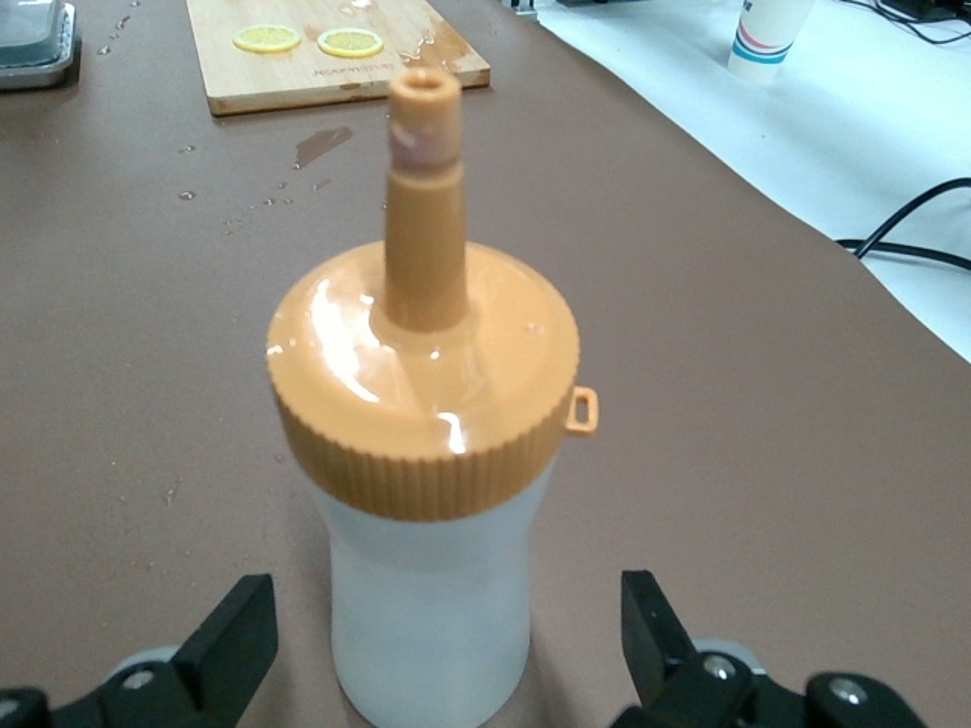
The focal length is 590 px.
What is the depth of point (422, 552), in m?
0.106
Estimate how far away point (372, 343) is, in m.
0.092
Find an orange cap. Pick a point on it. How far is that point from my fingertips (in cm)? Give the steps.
Where the fingertips would meet: pixel (450, 580), depth ≈ 16.4 cm
Orange cap: pixel (422, 355), depth ≈ 9.2 cm
Ahead = object depth - fingertip depth = 9.2 - 16.4 = -7.2 cm
Right of the fingertips ≈ 0.0 cm
Down from the fingertips ≈ -6.1 cm
Distance = √(ahead² + right² + down²) = √((-7.2)² + 0.0² + (-6.1)²) = 9.4 cm
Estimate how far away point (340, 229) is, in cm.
37.5
